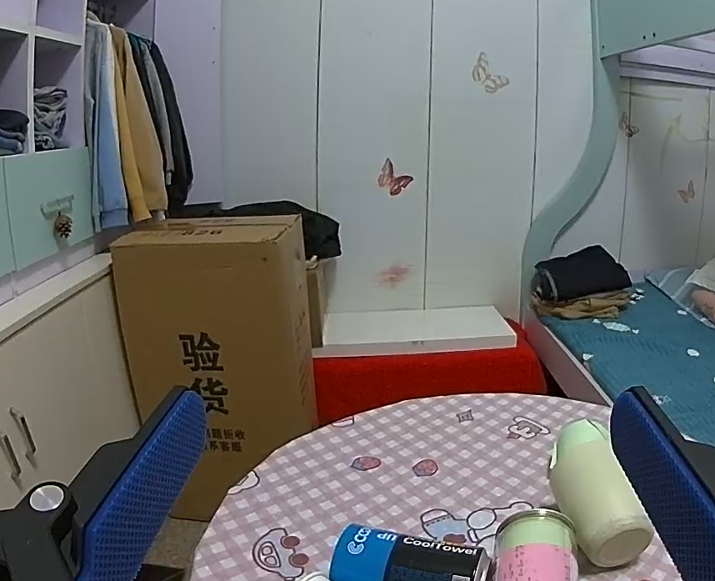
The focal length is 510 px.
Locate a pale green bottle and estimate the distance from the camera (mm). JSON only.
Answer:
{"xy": [598, 495], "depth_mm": 371}

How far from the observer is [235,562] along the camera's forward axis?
408 millimetres

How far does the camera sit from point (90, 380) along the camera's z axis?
105.0 cm

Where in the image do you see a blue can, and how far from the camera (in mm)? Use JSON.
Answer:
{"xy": [408, 577], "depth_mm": 326}

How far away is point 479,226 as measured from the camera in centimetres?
184.5

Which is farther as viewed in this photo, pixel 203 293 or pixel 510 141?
pixel 510 141

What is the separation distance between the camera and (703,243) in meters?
1.839

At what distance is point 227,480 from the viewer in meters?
1.309

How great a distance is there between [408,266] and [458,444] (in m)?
1.340

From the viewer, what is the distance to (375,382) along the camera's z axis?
1.572 meters

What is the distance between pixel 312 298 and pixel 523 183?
888 mm

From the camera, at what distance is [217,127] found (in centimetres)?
167.7

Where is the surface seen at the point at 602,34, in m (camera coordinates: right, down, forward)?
(0.888, -0.934, 1.553)

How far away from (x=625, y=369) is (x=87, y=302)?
1376 mm

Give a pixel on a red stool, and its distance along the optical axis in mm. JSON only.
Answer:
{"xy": [425, 377], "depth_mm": 1571}

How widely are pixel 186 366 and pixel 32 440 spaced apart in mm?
476

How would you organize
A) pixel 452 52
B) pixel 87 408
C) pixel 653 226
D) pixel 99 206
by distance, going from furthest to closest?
pixel 653 226 → pixel 452 52 → pixel 99 206 → pixel 87 408

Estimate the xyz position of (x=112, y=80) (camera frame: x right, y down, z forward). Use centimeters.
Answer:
(-67.2, -53.9, 117.4)

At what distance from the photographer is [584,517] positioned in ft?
1.208

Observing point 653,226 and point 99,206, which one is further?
point 653,226

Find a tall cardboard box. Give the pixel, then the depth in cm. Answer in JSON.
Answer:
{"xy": [221, 343], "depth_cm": 119.2}
